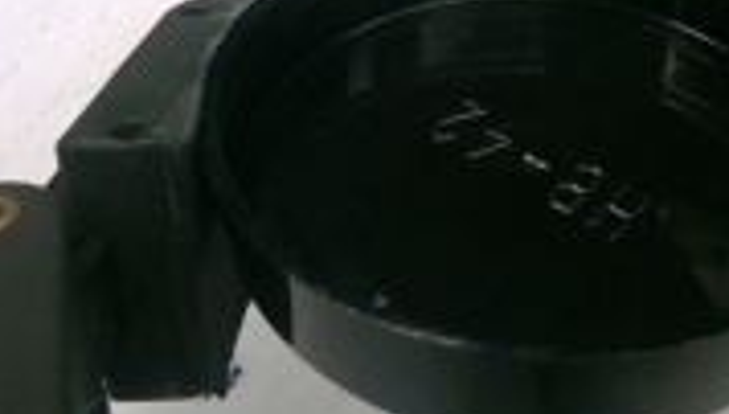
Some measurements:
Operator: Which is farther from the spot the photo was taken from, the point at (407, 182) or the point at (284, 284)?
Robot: point at (407, 182)
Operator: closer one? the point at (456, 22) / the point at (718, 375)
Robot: point at (718, 375)
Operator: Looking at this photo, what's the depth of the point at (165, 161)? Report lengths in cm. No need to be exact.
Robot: 6
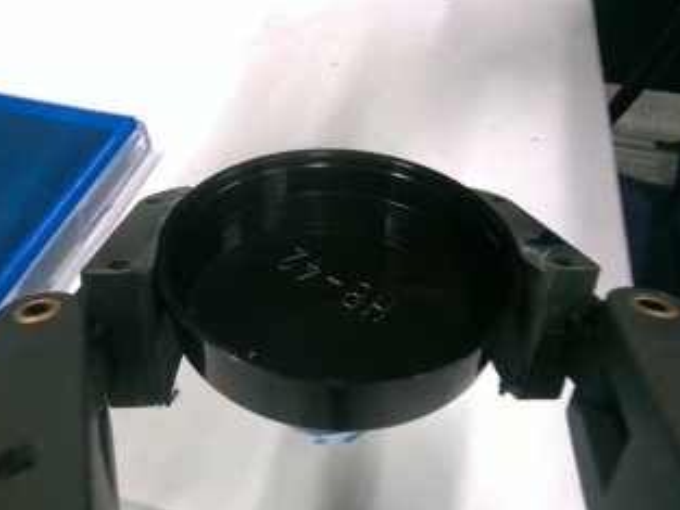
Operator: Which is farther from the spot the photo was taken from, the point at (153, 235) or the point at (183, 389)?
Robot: point at (183, 389)
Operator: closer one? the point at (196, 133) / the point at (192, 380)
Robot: point at (192, 380)
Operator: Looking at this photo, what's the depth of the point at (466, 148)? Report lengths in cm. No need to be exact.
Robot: 21
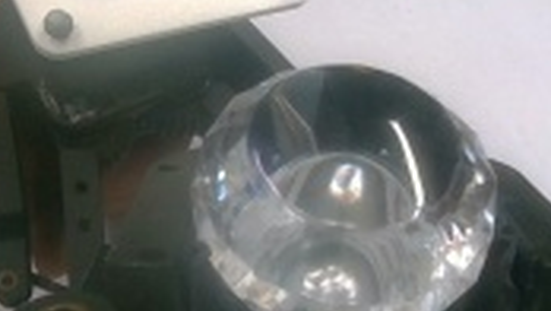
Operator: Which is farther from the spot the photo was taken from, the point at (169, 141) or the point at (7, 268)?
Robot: point at (169, 141)
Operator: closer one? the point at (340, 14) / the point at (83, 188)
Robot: point at (83, 188)
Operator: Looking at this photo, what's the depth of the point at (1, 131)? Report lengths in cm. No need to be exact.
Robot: 18
